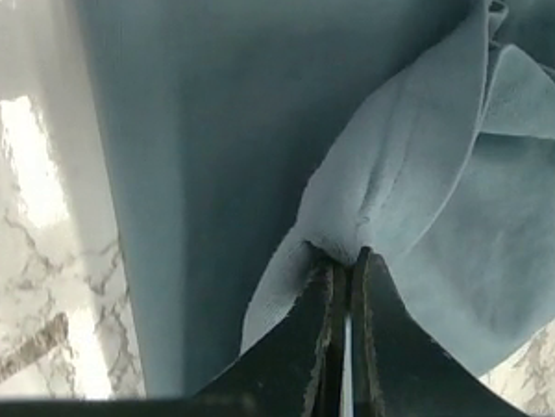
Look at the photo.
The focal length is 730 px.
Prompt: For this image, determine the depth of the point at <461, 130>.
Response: Approximately 17.7 cm.

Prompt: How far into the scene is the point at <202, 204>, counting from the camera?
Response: The camera is 20.4 cm from the point at <202, 204>.

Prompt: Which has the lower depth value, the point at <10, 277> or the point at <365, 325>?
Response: The point at <365, 325>.

